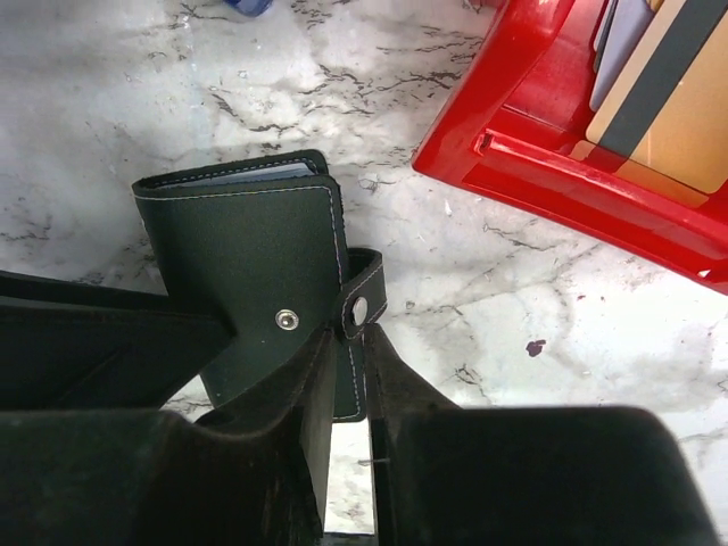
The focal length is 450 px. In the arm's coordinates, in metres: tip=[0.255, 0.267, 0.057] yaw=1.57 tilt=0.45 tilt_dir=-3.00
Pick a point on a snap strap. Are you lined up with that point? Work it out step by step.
Snap strap: at (364, 298)
Where the gripper would land: (351, 328)
Offset right in the image ≈ 0.004 m
Offset up in the image ≈ 0.007 m
Image right, in the arm's axes = (cos(yaw), sin(yaw)) = (cos(1.57), sin(1.57)) = (0.001, 1.000)
Image up, in the arm's axes = (-sin(yaw), cos(yaw)) = (-1.000, 0.001)
Move = offset right × image right + offset up × image up = 0.004 × (0.001, 1.000) + 0.007 × (-1.000, 0.001) = (-0.007, 0.004) m
New position = tip + move = (0.255, 0.267) + (-0.007, 0.004) = (0.248, 0.271) m
Length of the move = √((-0.007)² + 0.004²) = 0.008 m
Lined up (within 0.02 m)? 0.008 < 0.02, so yes
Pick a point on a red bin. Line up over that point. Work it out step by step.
Red bin: at (536, 171)
Where the gripper would land: (351, 328)
Offset right in the image ≈ 0.054 m
Offset up in the image ≈ 0.054 m
Image right, in the arm's axes = (cos(yaw), sin(yaw)) = (cos(1.57), sin(1.57)) = (0.001, 1.000)
Image up, in the arm's axes = (-sin(yaw), cos(yaw)) = (-1.000, 0.001)
Move = offset right × image right + offset up × image up = 0.054 × (0.001, 1.000) + 0.054 × (-1.000, 0.001) = (-0.054, 0.054) m
New position = tip + move = (0.255, 0.267) + (-0.054, 0.054) = (0.201, 0.321) m
Length of the move = √((-0.054)² + 0.054²) = 0.076 m
Lined up before the move (within 0.02 m)? 0.076 ≥ 0.02, so no
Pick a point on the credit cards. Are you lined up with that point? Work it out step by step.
Credit cards: at (671, 91)
Where the gripper would land: (351, 328)
Offset right in the image ≈ 0.101 m
Offset up in the image ≈ 0.073 m
Image right, in the arm's axes = (cos(yaw), sin(yaw)) = (cos(1.57), sin(1.57)) = (0.001, 1.000)
Image up, in the arm's axes = (-sin(yaw), cos(yaw)) = (-1.000, 0.001)
Move = offset right × image right + offset up × image up = 0.101 × (0.001, 1.000) + 0.073 × (-1.000, 0.001) = (-0.073, 0.101) m
New position = tip + move = (0.255, 0.267) + (-0.073, 0.101) = (0.182, 0.368) m
Length of the move = √((-0.073)² + 0.101²) = 0.125 m
Lined up (within 0.02 m)? 0.125 ≥ 0.02, so no
